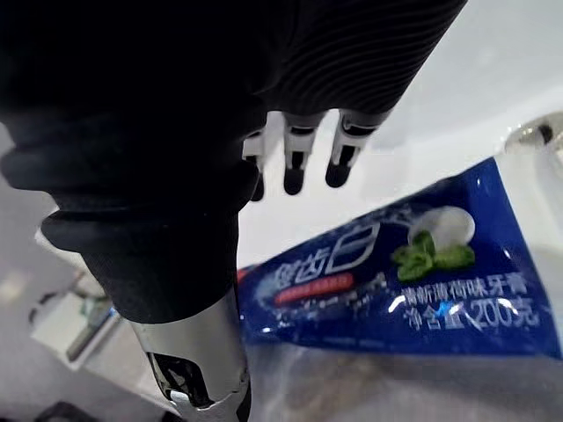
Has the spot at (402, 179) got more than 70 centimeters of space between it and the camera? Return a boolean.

False

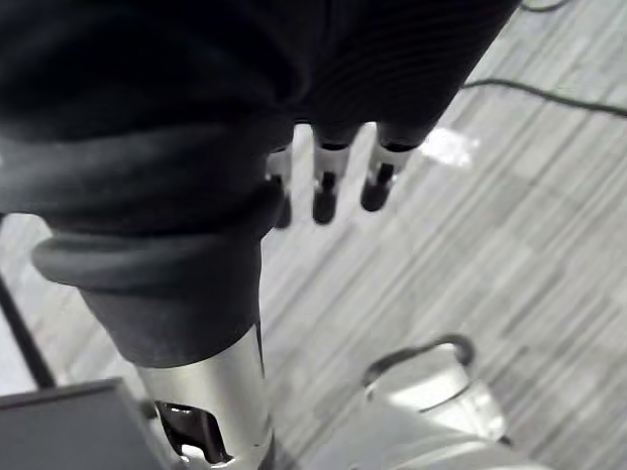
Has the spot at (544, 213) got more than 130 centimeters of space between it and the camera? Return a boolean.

False

